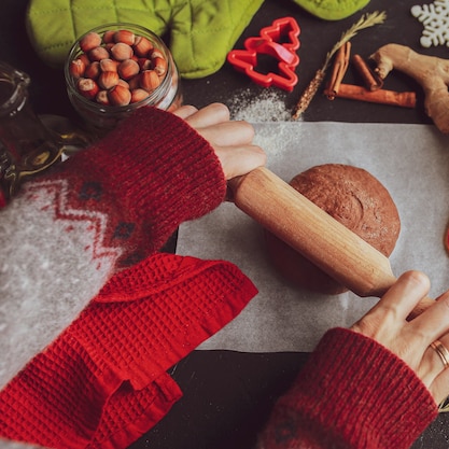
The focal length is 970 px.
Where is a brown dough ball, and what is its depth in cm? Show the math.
Position in the image: (347, 210)
Edge pixels: (286, 278), (376, 179)
Size in pixels = sqrt((376 - 286)**2 + (278 - 179)**2) = 134 px
Real size ~ 9.9 cm
Depth = focal length * real size / size in pixels = 970 * 9.9 / 134 = 71.7 cm
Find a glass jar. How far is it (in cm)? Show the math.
Position in the image: (112, 112)
Edge pixels: (69, 99), (174, 64)
Size in pixels = sqrt((174 - 69)**2 + (99 - 64)**2) = 111 px
Real size ~ 8.1 cm
Depth = focal length * real size / size in pixels = 970 * 8.1 / 111 = 70.8 cm
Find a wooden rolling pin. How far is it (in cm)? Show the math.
Position in the image: (314, 234)
Edge pixels: (235, 178), (422, 309)
Size in pixels = sqrt((422 - 235)**2 + (309 - 178)**2) = 228 px
Real size ~ 15.2 cm
Depth = focal length * real size / size in pixels = 970 * 15.2 / 228 = 64.7 cm
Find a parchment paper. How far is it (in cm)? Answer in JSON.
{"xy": [414, 195], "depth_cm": 76.4}
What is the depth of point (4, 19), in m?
0.790
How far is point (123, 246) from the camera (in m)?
0.593
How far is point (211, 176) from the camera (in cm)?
61.1
